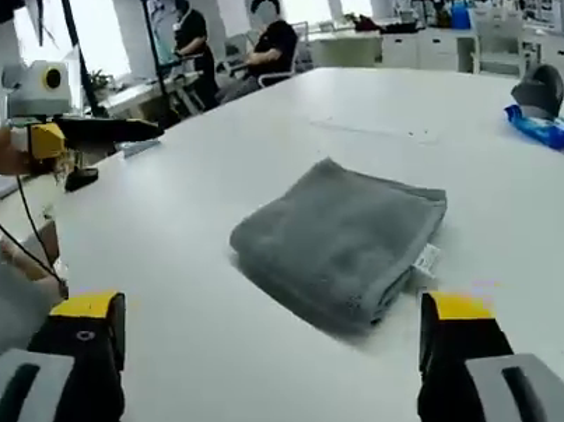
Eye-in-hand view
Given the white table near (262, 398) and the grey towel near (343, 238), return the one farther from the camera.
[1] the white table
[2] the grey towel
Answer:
[2]
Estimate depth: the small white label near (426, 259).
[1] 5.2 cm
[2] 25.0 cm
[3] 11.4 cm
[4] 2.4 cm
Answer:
[2]
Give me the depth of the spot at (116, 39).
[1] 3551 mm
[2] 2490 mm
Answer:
[1]
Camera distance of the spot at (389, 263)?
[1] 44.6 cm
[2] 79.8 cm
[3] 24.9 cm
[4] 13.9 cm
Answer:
[3]
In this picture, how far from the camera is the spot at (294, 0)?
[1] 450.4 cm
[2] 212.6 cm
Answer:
[1]
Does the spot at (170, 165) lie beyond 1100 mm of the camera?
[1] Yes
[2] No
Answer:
[2]
